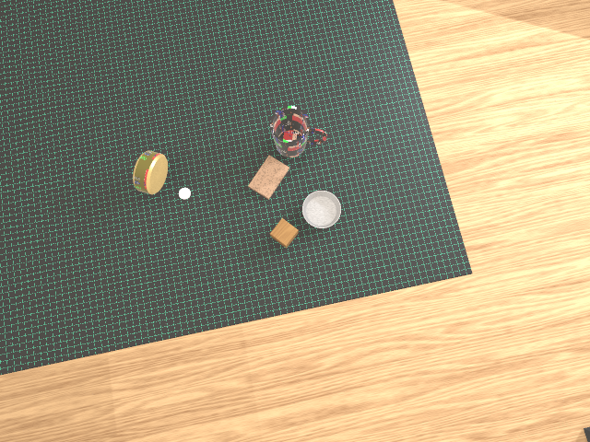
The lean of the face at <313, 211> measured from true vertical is 90°.
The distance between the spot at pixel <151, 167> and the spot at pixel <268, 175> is 233 mm.
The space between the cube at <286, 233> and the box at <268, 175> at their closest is 55 mm.
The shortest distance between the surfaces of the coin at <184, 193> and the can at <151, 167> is 36 mm.
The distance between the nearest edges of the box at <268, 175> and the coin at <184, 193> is 123 mm.
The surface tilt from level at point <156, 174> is 90°.
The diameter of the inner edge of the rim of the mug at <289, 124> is 67 mm.
